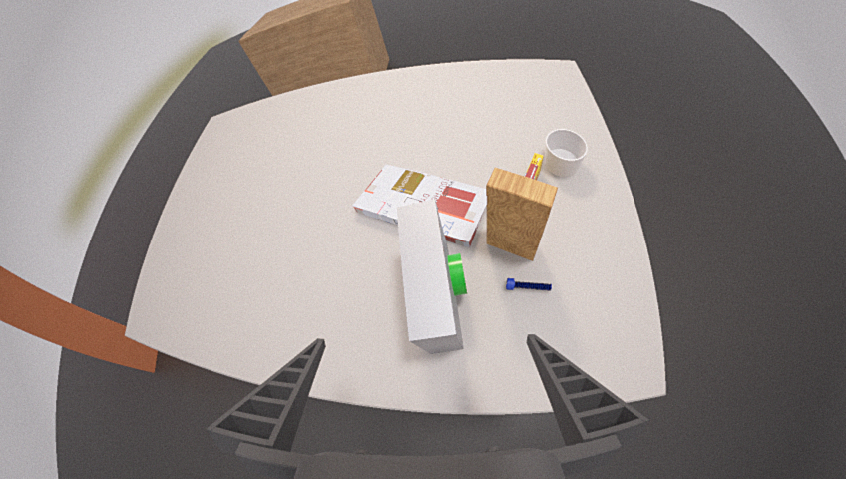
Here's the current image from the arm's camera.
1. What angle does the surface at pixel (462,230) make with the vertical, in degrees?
79
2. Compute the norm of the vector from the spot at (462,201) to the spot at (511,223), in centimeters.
9.9
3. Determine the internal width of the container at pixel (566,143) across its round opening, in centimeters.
5.0
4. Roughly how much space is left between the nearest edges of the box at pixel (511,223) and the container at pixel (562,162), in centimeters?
10.0
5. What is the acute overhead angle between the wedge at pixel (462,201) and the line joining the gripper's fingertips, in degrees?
25
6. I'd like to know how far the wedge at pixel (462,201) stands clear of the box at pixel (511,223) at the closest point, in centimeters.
1.6
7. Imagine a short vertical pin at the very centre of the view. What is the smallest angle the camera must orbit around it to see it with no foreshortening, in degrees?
61
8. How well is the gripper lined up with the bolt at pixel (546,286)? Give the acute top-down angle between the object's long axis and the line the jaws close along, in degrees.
11
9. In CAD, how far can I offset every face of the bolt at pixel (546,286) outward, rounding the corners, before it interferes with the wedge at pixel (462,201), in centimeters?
5.5
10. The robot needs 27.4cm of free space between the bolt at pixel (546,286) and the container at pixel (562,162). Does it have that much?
No.
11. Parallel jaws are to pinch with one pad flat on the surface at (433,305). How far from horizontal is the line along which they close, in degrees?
90
